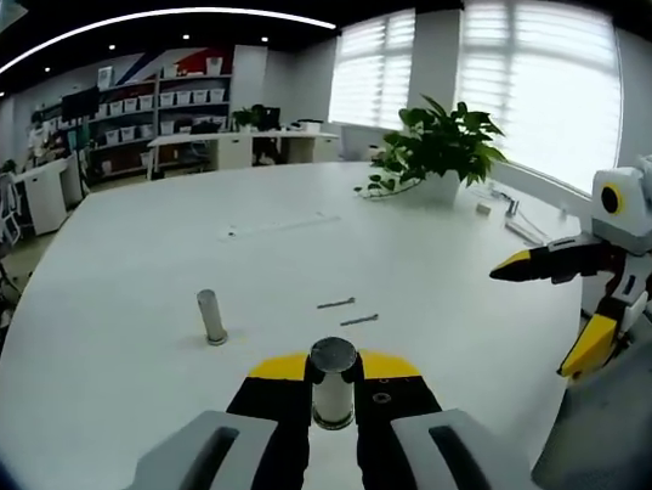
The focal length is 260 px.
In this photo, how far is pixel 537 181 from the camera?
5.368 ft

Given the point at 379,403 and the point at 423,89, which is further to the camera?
the point at 423,89

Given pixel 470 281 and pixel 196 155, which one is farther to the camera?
pixel 196 155

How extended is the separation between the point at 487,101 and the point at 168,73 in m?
5.362

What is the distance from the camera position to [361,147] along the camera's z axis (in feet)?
5.445

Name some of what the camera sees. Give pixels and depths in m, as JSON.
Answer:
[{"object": "held pin", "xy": [333, 386], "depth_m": 0.102}]

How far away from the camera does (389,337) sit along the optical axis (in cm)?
28.9

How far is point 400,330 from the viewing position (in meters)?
0.301

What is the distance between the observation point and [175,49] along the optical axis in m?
3.489

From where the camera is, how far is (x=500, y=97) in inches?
67.81

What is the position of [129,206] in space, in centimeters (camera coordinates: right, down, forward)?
(-56.8, -11.0, 57.8)

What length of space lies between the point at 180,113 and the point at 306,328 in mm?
5441

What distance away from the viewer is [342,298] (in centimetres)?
35.0

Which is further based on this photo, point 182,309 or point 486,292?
point 486,292

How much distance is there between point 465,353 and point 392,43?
3764mm

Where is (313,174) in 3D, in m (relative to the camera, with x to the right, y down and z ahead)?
(-0.048, -0.279, 0.993)

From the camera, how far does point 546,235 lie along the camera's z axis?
692 millimetres

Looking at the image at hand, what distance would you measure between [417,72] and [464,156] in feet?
8.254
